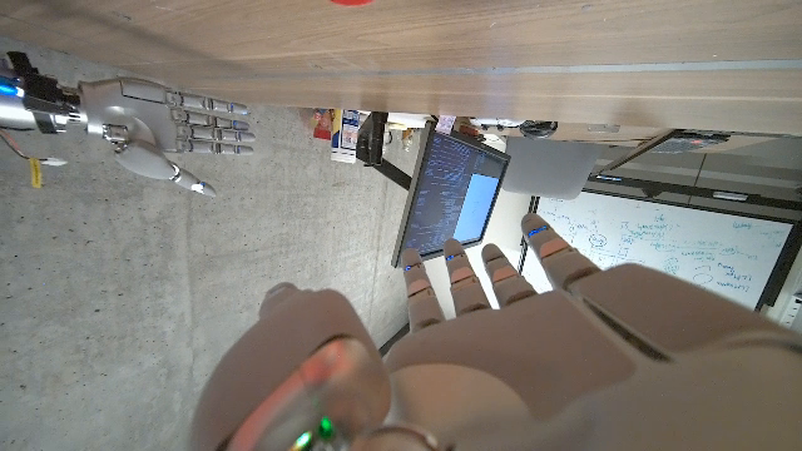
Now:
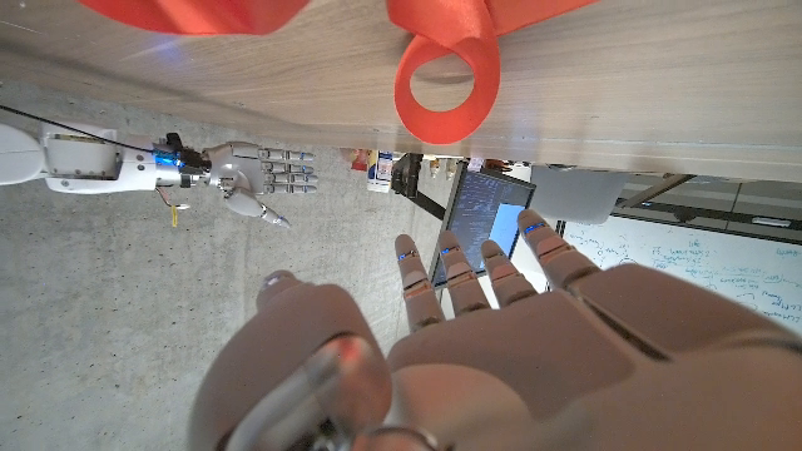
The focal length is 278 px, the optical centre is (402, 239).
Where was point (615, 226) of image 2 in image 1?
[587, 201]
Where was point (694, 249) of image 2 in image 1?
[659, 224]
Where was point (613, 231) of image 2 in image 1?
[584, 206]
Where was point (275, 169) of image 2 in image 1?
[192, 121]
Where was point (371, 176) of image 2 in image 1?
[335, 144]
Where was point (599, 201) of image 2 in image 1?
[572, 176]
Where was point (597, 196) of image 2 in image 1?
[570, 170]
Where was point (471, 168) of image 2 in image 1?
[440, 129]
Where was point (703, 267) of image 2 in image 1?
[666, 241]
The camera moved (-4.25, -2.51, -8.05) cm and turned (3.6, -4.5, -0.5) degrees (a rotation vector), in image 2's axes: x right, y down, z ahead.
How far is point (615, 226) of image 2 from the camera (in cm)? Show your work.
Same point in image 1: (587, 201)
Lens distortion: small
Corrected for the turn = (587, 201) rotated by (-3.6, 4.5, 0.5) degrees = (619, 219)
Disparity in y = 219 - 226 = -7 px, too small to triangulate
Estimated depth ≈ 175.1 cm
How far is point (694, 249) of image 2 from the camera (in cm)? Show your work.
Same point in image 1: (659, 224)
Lens distortion: small
Corrected for the turn = (659, 224) rotated by (-3.6, 4.5, 0.5) degrees = (702, 244)
Disparity in x = 702 - 694 = 8 px, too small to triangulate
Estimated depth ≈ 155.7 cm
